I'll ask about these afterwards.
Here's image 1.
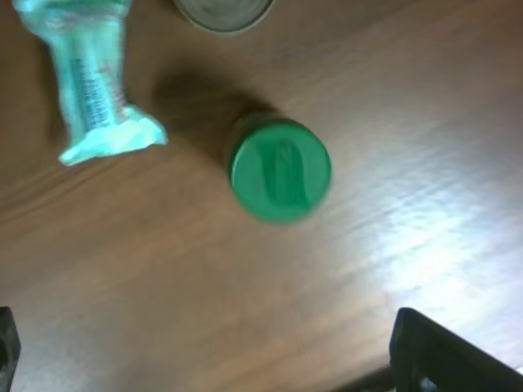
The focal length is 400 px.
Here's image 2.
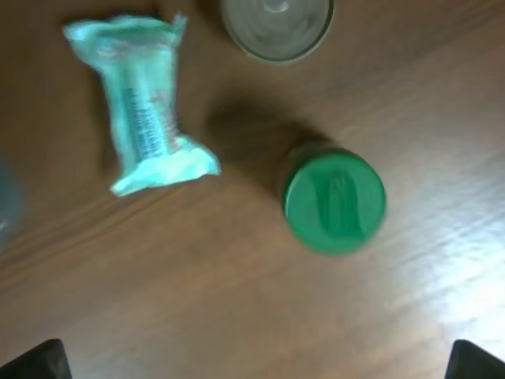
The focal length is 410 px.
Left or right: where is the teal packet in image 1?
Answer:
Left.
